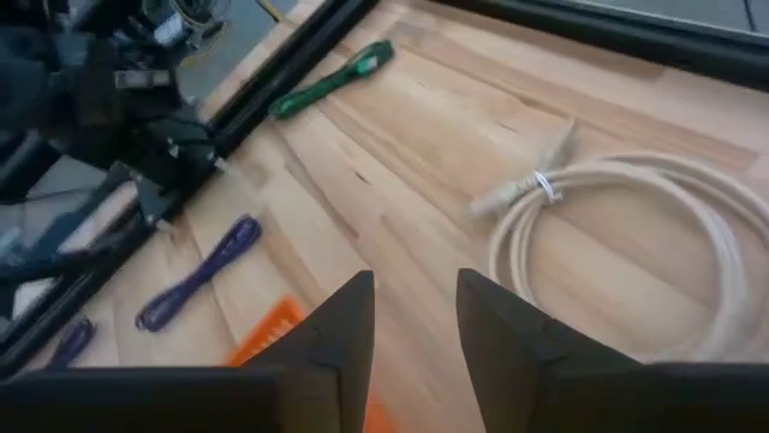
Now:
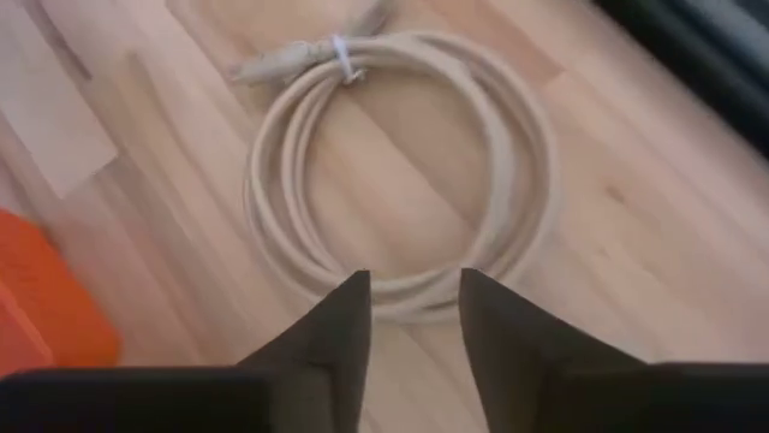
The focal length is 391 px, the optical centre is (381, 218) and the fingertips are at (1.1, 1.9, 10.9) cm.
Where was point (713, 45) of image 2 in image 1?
out of view
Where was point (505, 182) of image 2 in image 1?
[734, 260]
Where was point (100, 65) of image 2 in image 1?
[363, 227]
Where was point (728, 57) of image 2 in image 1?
out of view
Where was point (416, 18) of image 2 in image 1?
[595, 146]
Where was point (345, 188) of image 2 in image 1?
[568, 288]
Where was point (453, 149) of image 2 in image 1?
[665, 240]
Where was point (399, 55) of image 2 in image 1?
[593, 175]
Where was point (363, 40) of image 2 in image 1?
[557, 170]
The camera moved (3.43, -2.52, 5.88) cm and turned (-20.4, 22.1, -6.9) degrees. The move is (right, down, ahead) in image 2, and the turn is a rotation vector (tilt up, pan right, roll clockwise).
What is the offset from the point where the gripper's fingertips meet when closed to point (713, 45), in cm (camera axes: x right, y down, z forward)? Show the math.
Same point in image 1: out of view, so can't triangulate
Depth by eye ≈ 18.6 cm
Right of the camera ≈ 16.0 cm
Down from the camera ≈ -8.3 cm
Offset = (right, down, depth) - fingertips = (16.0, -8.3, 18.6) - (1.1, 1.9, 10.9) = (14.9, -10.2, 7.7) cm
Between the fingers? no
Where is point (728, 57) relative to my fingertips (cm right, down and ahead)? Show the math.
Same point in image 1: out of view, so can't triangulate
Depth by eye ≈ 18.5 cm
Right of the camera ≈ 16.7 cm
Down from the camera ≈ -7.7 cm
Offset = (right, down, depth) - fingertips = (16.7, -7.7, 18.5) - (1.1, 1.9, 10.9) = (15.6, -9.6, 7.6) cm
Between the fingers? no
